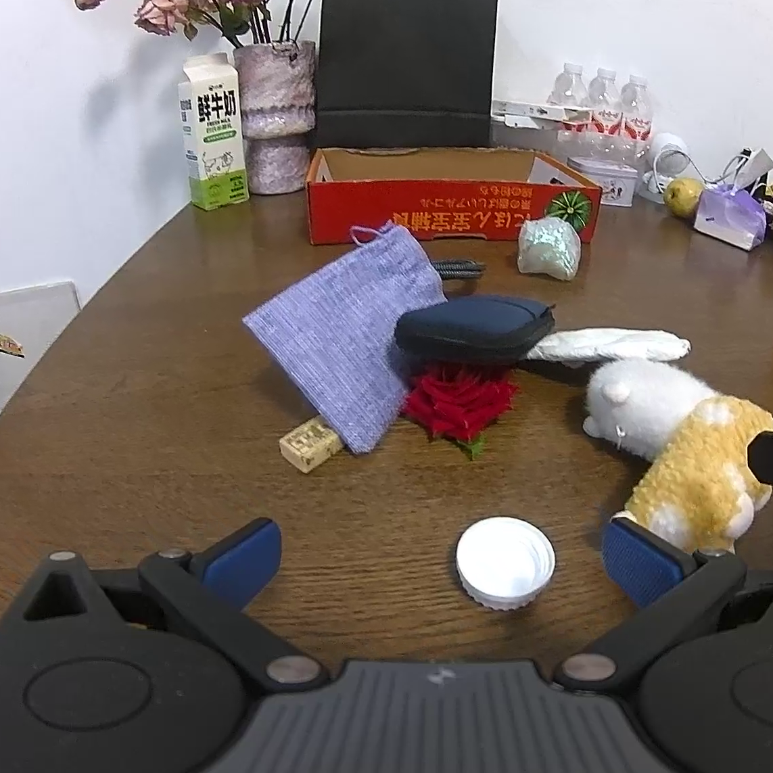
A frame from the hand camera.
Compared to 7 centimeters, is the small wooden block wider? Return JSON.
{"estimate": false}

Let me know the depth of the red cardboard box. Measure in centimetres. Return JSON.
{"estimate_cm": 49.6}

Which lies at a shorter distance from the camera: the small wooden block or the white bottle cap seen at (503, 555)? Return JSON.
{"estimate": "white bottle cap"}

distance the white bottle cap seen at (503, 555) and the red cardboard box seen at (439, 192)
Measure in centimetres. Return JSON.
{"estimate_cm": 40.6}

